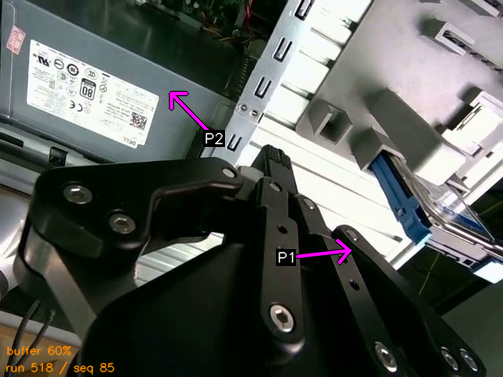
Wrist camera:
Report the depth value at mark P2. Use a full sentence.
The z-distance from the camera to mark P2 is 191 mm.
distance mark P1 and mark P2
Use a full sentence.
Between mark P1 and mark P2, the distance is 143 mm.
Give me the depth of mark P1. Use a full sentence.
The estimated depth of mark P1 from the camera is 104 mm.
